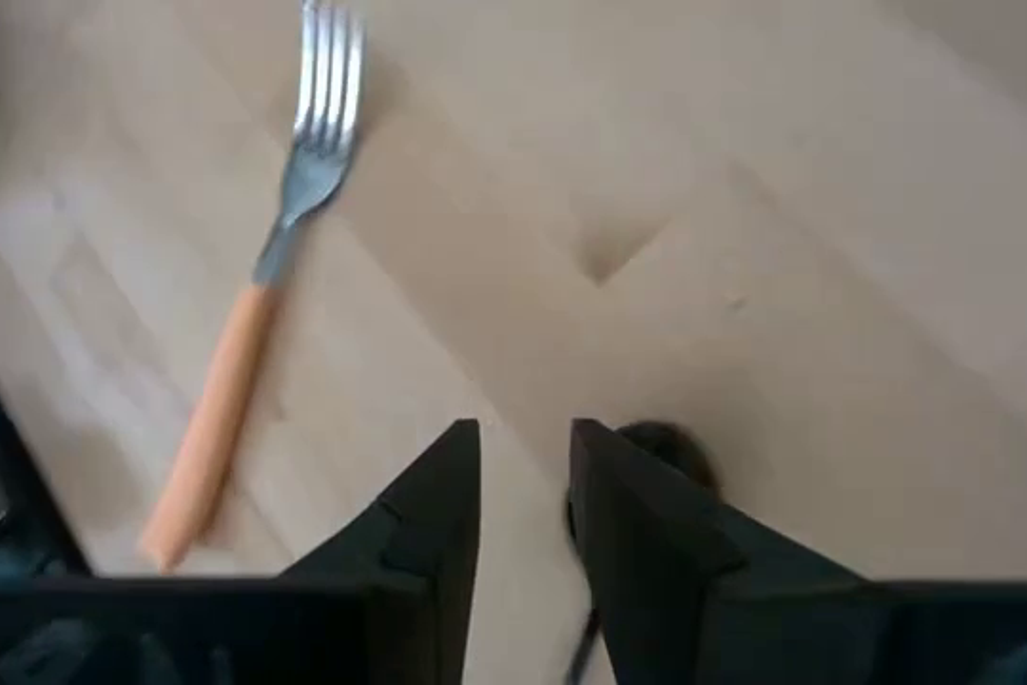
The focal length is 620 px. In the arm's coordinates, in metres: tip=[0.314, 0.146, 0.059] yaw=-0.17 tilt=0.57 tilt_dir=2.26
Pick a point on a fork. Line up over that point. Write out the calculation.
Fork: pixel (331, 37)
Where the gripper would land: (628, 412)
Offset right in the image ≈ -0.096 m
Offset up in the image ≈ 0.121 m
Image right, in the arm's axes = (cos(yaw), sin(yaw)) = (cos(-0.17), sin(-0.17)) = (0.986, -0.169)
Image up, in the arm's axes = (-sin(yaw), cos(yaw)) = (0.169, 0.986)
Move = offset right × image right + offset up × image up = -0.096 × (0.986, -0.169) + 0.121 × (0.169, 0.986) = (-0.074, 0.136) m
New position = tip + move = (0.314, 0.146) + (-0.074, 0.136) = (0.240, 0.282) m
Length of the move = √((-0.074)² + 0.136²) = 0.155 m
Already lined up (within 0.02 m)? 0.155 ≥ 0.02, so no
